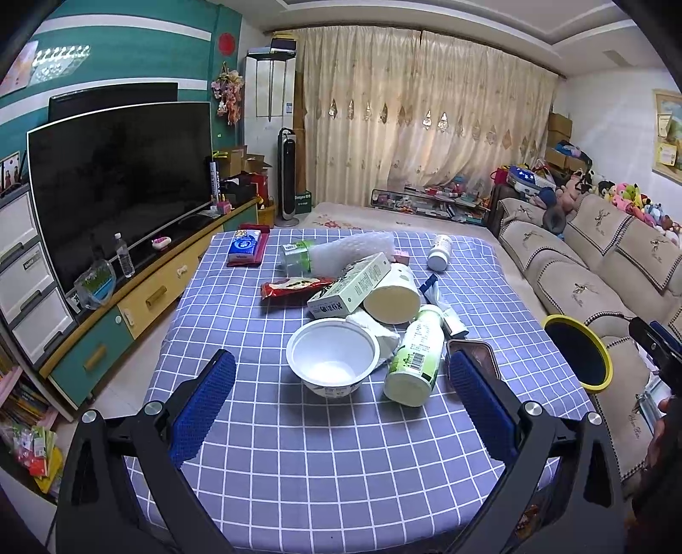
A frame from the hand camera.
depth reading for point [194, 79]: 1413 mm
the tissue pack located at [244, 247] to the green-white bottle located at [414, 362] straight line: 371 mm
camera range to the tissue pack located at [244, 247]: 472 mm
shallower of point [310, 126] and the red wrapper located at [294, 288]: The red wrapper located at [294, 288]
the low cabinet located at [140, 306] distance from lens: 1046 mm
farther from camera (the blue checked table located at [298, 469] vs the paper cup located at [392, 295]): The paper cup
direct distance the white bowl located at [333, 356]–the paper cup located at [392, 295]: 116 mm
